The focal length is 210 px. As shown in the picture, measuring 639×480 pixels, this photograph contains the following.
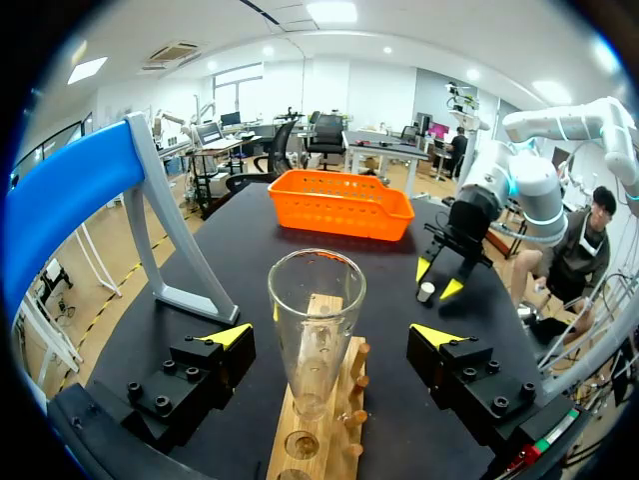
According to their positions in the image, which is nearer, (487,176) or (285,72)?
(487,176)

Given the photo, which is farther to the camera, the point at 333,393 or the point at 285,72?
the point at 285,72

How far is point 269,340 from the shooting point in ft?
0.785

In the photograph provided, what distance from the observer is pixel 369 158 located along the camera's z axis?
363.9 centimetres

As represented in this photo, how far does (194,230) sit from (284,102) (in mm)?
4163

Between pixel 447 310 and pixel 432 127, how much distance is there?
518.0cm

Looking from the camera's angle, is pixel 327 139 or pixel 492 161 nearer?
pixel 492 161

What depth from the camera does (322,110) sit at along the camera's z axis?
165.79 inches

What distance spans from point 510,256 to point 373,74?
182.14 inches

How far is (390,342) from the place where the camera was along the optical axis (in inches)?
9.71

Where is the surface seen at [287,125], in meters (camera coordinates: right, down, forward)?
(-0.273, -0.788, 1.159)

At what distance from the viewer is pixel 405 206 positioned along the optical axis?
1.464 ft

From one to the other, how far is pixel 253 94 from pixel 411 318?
6002 mm

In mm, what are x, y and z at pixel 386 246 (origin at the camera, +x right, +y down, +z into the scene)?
(113, -7, 414)

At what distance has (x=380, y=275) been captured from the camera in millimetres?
348

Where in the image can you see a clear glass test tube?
(317, 320)

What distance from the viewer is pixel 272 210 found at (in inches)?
20.10

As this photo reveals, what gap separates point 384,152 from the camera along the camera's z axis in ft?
4.997
